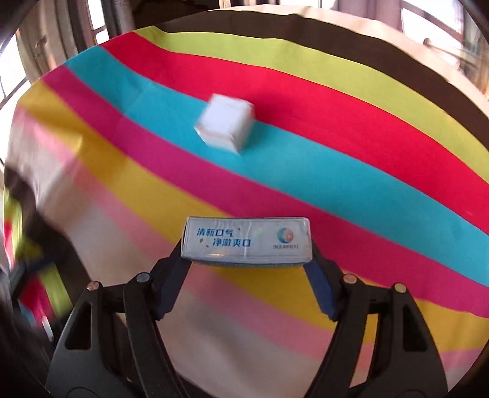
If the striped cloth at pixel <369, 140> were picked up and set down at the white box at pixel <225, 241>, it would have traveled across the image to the left.
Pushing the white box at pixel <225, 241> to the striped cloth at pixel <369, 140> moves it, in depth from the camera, farther
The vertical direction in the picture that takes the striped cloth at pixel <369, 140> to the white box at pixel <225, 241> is down.
